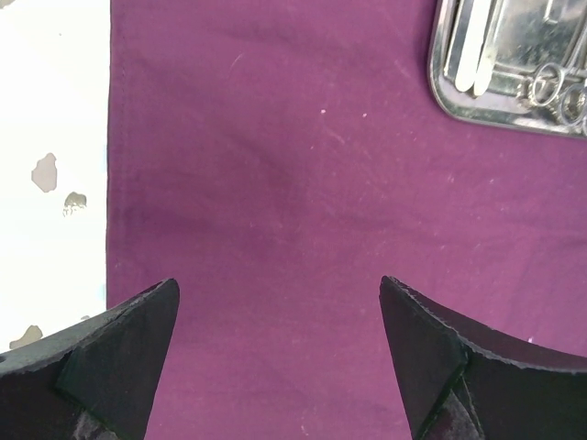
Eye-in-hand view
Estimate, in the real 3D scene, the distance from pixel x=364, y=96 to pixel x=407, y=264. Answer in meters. 0.121
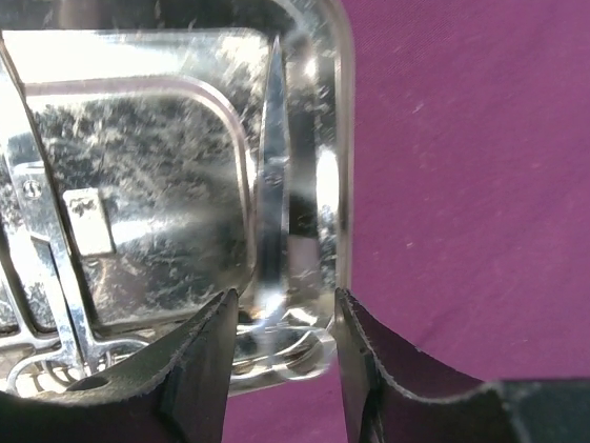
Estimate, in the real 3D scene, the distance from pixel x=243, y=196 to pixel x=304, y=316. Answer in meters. 0.062
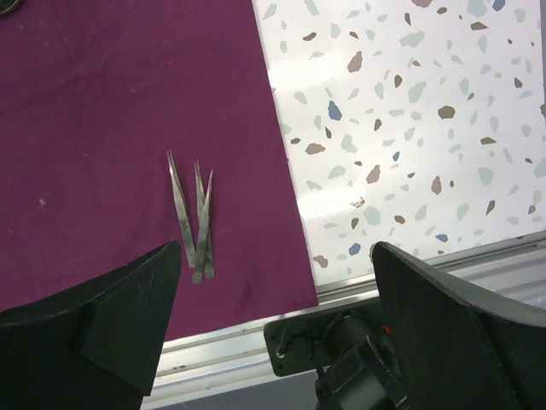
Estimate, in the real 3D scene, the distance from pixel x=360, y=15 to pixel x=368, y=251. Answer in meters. 0.250
